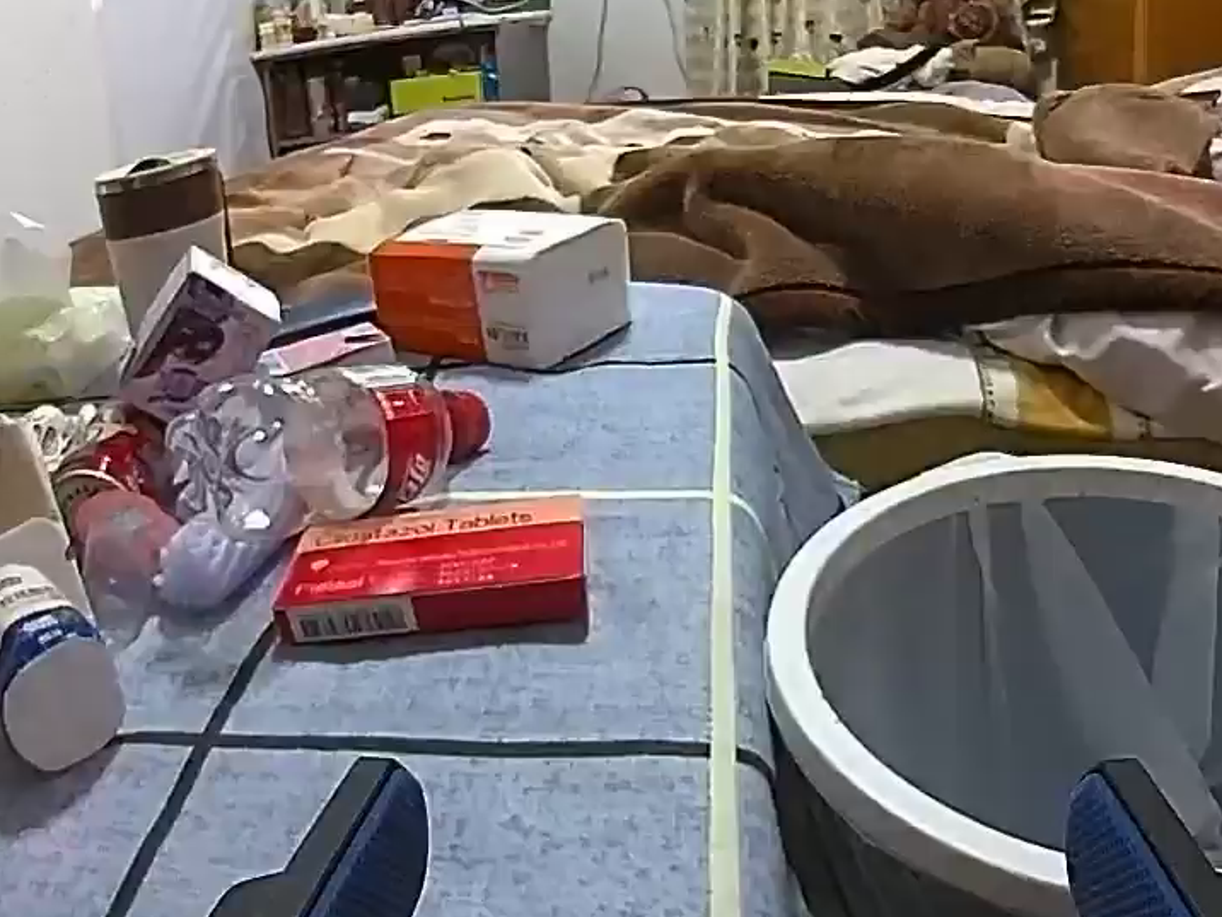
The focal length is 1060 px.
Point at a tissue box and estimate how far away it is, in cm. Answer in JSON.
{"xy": [471, 284], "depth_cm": 55.3}
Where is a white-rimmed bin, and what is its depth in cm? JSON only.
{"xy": [994, 630], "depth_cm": 42.2}
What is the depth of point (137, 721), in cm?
30.0
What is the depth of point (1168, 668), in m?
0.43
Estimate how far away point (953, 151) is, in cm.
86.5
